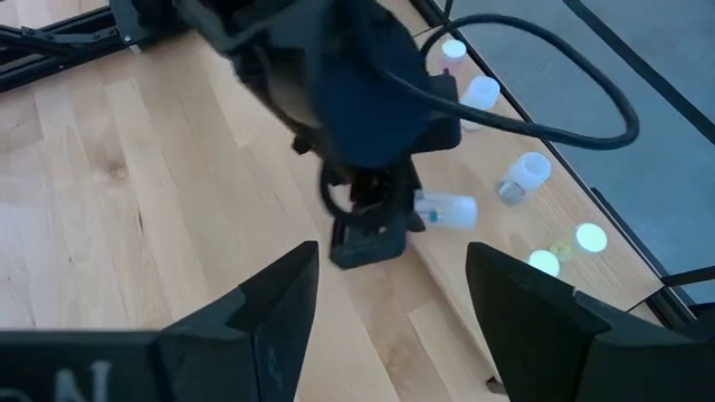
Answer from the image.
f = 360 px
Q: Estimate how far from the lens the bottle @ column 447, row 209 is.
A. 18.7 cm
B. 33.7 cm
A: B.
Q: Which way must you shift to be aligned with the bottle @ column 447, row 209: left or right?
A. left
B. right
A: B.
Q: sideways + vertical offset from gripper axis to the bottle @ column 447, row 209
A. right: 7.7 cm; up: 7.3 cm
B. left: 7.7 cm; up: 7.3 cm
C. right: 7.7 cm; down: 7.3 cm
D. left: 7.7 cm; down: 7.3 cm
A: C.
